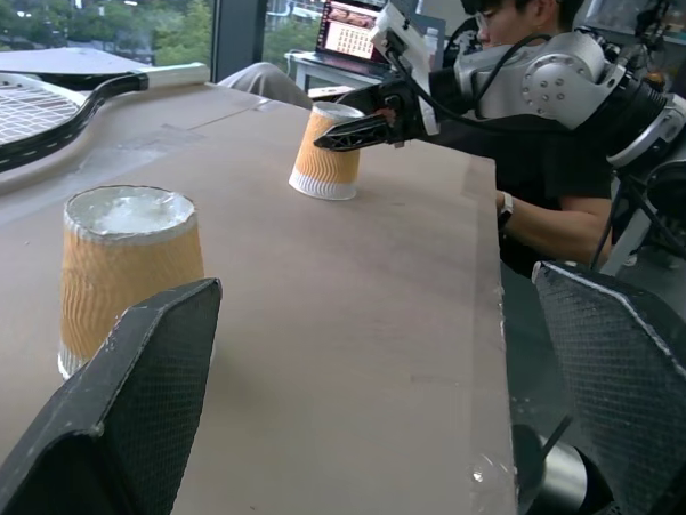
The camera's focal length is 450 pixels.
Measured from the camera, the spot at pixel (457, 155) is 74.0 cm away.
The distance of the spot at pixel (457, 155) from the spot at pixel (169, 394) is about 72.7 cm.
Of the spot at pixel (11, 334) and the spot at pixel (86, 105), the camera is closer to the spot at pixel (11, 334).
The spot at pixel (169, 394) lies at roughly 7.2 cm from the camera.
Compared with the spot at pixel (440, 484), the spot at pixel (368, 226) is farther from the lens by 21.8 cm.
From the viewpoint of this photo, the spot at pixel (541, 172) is 87.9 cm away.
